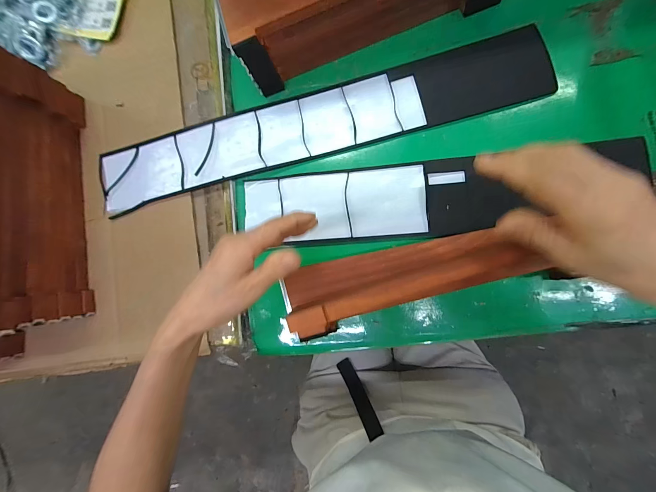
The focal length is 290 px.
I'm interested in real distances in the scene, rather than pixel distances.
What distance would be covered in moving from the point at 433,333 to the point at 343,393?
0.198m

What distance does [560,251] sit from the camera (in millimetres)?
183

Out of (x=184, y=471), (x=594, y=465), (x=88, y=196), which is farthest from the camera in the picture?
(x=184, y=471)

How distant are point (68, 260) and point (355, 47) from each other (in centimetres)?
51.7

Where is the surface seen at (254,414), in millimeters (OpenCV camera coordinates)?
(-277, 635, 1072)

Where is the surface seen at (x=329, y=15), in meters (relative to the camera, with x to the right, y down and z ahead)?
(0.002, -0.285, 0.353)

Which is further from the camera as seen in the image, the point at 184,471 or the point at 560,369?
the point at 184,471

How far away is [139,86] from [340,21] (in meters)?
0.335

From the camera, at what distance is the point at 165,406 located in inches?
9.18

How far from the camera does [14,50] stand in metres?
0.463

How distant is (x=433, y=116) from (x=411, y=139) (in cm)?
4.0

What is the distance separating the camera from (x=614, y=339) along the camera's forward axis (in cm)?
87.1

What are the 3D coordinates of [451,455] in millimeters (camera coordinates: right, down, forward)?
(105, 178, 243)

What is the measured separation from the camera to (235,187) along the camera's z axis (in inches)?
16.26

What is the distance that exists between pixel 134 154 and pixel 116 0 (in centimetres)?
26.7

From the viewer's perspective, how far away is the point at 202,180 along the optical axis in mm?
417

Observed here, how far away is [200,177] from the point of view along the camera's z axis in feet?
1.359

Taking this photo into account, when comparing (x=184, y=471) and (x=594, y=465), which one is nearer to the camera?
(x=594, y=465)

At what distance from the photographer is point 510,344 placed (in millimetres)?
931

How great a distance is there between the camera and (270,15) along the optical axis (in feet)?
1.091

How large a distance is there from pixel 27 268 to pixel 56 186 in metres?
0.125

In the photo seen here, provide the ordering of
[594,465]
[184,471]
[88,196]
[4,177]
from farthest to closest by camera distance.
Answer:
1. [184,471]
2. [594,465]
3. [88,196]
4. [4,177]
